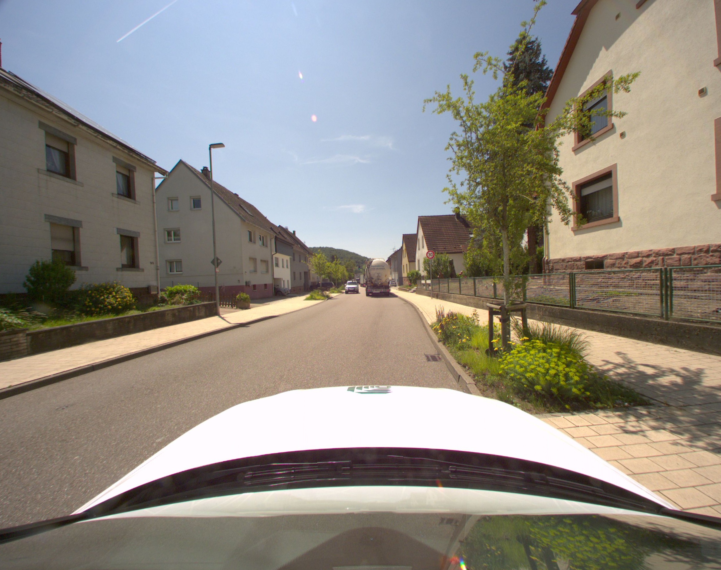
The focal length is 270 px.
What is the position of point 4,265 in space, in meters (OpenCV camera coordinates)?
(-10.48, -0.53, 7.83)

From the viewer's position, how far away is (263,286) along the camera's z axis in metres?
27.8

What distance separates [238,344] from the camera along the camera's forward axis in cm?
687

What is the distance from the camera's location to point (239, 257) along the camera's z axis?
76.1ft

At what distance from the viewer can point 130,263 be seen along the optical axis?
40.9 ft

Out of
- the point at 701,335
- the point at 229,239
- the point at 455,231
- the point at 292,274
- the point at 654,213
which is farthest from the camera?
the point at 292,274

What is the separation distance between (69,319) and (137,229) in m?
6.58

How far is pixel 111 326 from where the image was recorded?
766 centimetres

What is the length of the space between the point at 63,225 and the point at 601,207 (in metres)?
18.8

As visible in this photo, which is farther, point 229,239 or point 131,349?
point 229,239

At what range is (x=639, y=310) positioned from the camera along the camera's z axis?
5226 millimetres

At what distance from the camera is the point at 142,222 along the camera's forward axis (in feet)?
42.0

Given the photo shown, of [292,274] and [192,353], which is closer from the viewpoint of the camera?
[192,353]

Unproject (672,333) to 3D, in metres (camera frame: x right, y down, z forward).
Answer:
(5.09, 0.82, 4.47)

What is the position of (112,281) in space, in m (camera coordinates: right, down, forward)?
(-10.51, -0.08, 11.20)

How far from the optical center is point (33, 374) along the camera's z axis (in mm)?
4442

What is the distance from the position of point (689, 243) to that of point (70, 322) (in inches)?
615

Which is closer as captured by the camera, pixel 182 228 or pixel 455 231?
pixel 182 228

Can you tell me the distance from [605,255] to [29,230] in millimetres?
18226

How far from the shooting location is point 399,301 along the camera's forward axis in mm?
20260

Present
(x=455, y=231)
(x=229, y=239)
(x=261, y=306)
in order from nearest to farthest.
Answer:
(x=261, y=306) → (x=229, y=239) → (x=455, y=231)

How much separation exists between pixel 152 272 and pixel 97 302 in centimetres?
530

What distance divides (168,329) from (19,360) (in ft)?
12.1
